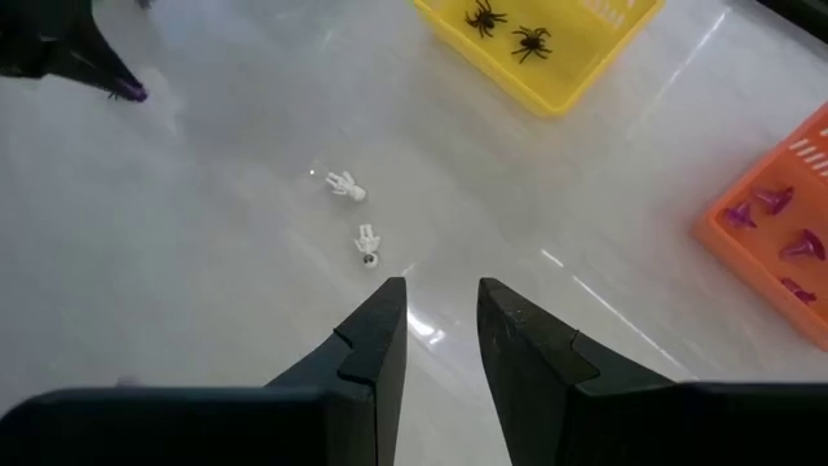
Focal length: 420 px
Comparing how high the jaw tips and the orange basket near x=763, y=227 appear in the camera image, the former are lower.
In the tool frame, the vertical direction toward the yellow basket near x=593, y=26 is up.
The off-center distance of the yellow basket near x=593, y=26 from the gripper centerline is 0.134 meters right.
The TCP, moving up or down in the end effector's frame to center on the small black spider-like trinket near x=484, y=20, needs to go 0.098 meters up.
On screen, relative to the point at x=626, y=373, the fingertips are higher.
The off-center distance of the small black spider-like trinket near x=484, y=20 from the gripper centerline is 0.050 meters right.
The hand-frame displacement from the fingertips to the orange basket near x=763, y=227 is 0.250 meters right, 0.049 meters down and 0.193 meters forward.
